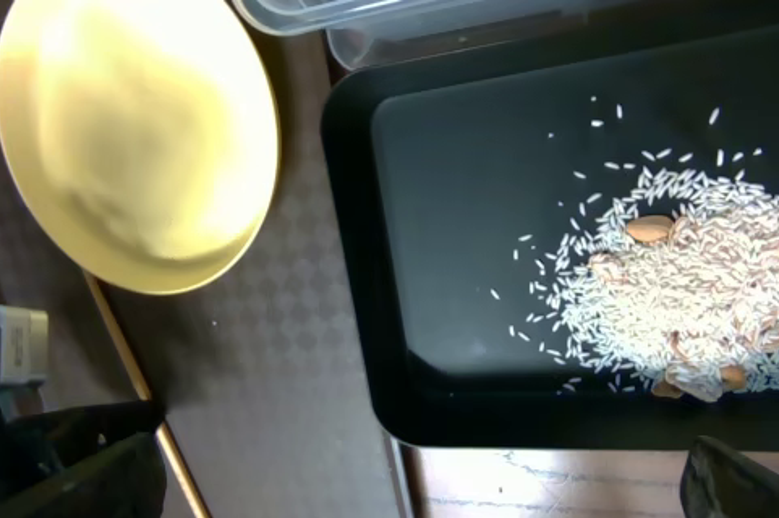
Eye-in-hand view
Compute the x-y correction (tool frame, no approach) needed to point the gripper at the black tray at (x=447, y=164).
1.5 cm right, then 1.8 cm up.
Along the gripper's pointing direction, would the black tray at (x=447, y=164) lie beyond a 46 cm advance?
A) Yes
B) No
B) No
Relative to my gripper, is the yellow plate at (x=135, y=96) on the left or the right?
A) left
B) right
A) left
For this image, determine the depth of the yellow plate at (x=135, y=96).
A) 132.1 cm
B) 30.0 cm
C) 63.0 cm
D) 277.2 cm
B) 30.0 cm
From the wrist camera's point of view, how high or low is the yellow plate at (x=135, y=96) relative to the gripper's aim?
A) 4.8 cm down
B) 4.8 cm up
B) 4.8 cm up
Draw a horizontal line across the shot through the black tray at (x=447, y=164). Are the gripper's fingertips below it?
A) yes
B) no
A) yes
